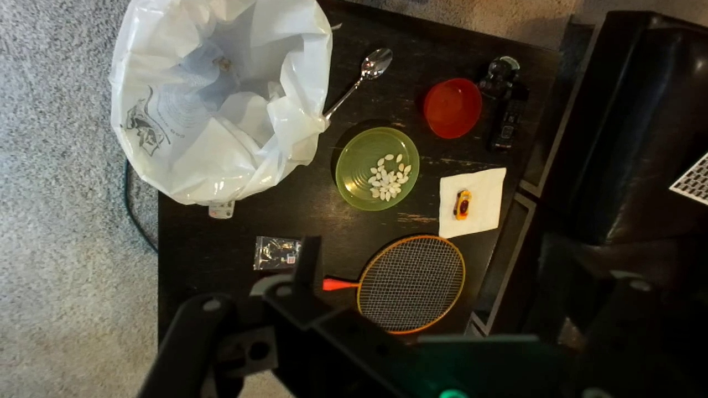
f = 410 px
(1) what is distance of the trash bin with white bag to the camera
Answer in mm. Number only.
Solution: 645
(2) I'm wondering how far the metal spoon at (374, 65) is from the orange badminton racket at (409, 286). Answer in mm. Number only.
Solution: 550
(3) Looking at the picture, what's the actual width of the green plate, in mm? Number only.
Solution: 184
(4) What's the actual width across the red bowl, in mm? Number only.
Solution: 118
